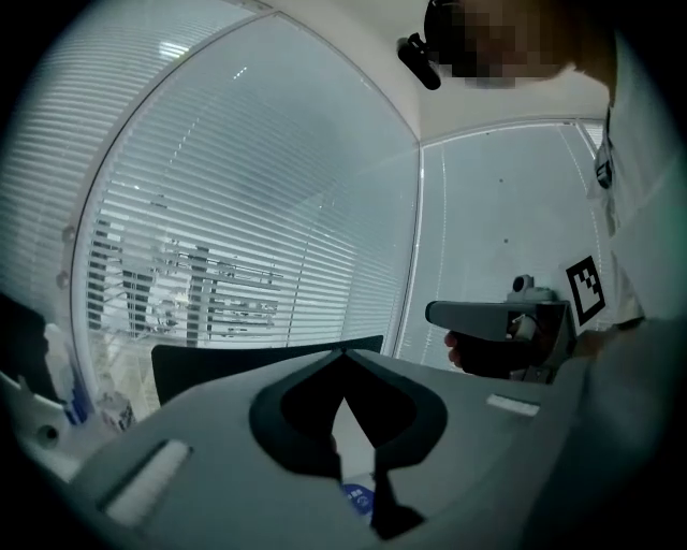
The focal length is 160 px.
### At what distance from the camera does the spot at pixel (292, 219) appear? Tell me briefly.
I'd say 15.7 inches.

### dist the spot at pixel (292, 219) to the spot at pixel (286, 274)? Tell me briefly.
About 5.7 inches apart.

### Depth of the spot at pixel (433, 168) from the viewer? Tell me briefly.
Roughly 33.6 inches from the viewpoint.

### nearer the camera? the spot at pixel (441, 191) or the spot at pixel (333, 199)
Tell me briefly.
That's the spot at pixel (333, 199).

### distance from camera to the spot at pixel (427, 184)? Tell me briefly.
Estimated at 34.4 inches.

